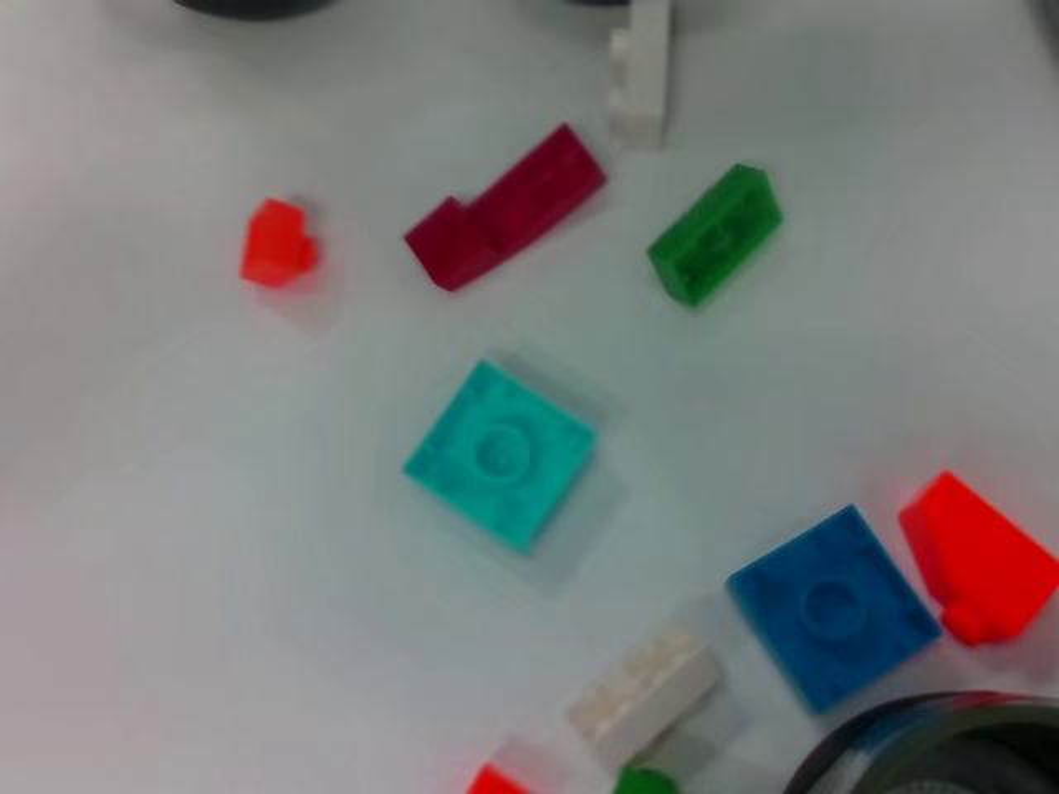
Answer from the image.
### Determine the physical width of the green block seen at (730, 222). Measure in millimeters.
Something like 17mm.

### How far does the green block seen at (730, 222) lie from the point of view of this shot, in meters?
The camera is 0.23m from the green block seen at (730, 222).

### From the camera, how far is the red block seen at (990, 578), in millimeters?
Estimated at 208mm.

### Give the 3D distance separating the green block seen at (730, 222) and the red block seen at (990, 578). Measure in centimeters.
Around 10cm, point to point.

